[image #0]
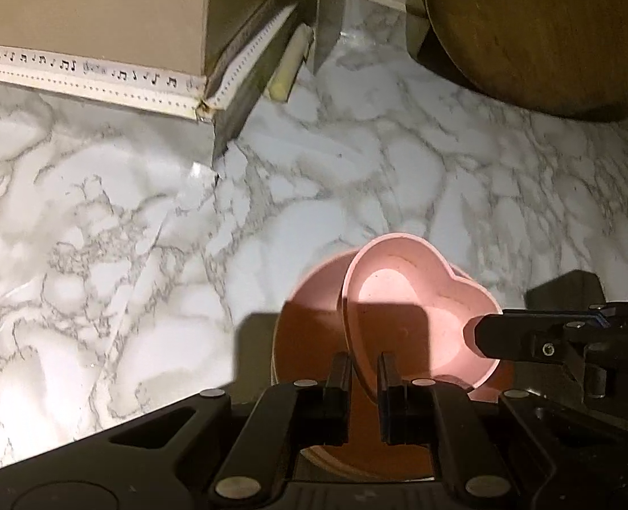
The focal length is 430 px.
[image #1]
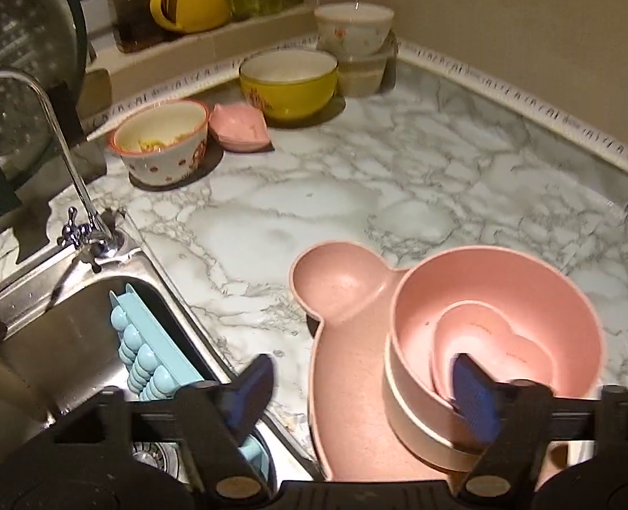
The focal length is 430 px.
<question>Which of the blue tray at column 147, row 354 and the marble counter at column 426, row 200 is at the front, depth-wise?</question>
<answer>the blue tray</answer>
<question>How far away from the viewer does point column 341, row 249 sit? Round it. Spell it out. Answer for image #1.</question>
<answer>thirty-one centimetres</answer>
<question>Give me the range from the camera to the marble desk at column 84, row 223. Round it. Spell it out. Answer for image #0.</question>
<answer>twenty-seven centimetres</answer>
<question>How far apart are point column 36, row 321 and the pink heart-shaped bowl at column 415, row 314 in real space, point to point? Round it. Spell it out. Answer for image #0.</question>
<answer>twenty-three centimetres</answer>
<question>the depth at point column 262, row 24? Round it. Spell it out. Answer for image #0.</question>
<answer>thirty-two centimetres</answer>
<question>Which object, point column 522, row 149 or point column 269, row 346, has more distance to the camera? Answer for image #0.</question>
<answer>point column 522, row 149</answer>
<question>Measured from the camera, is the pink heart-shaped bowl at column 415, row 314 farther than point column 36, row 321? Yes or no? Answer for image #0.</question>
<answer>no</answer>
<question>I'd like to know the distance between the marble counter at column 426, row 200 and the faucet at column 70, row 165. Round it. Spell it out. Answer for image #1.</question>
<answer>thirty-five centimetres</answer>
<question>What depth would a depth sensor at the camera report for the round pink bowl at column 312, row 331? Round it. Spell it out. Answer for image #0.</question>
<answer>eighteen centimetres</answer>
